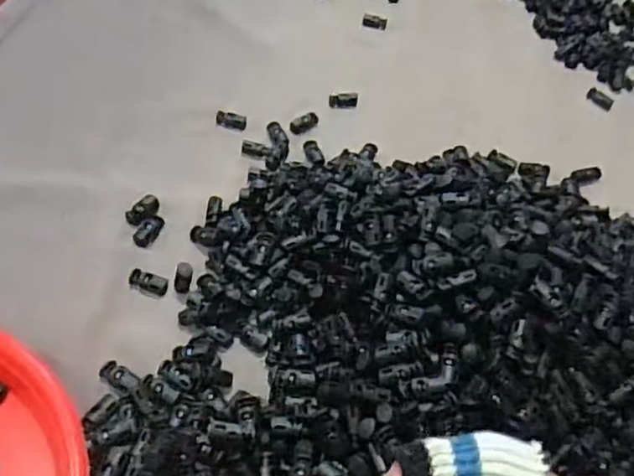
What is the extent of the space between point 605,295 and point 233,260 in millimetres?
257

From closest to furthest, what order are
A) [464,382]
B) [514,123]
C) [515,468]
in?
[515,468]
[464,382]
[514,123]

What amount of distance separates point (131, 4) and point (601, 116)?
0.513 meters

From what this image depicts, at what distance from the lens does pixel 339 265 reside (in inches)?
18.07

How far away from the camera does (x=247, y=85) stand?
623 mm

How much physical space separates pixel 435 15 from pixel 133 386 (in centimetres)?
53.6

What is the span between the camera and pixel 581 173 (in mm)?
579

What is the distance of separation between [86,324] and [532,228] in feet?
1.056

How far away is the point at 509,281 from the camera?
0.418 metres

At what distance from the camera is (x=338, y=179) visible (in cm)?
50.1

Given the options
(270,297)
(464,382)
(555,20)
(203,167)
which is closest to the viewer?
(464,382)

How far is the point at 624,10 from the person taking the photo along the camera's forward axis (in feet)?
2.484

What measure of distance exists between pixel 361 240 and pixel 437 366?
0.362 ft

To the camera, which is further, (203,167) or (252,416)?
(203,167)

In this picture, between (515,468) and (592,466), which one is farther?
(592,466)

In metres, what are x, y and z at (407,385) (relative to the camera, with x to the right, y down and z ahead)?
(0.053, 0.087, 0.372)

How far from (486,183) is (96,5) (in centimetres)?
46.1

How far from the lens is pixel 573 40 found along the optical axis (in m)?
0.708

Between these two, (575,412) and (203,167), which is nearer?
(575,412)

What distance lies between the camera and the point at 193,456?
36.7 cm

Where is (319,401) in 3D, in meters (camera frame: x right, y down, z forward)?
(0.001, 0.100, 0.384)

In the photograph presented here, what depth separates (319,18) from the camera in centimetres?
70.5

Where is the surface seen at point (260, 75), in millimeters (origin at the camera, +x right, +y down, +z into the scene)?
(-57, -164, 637)
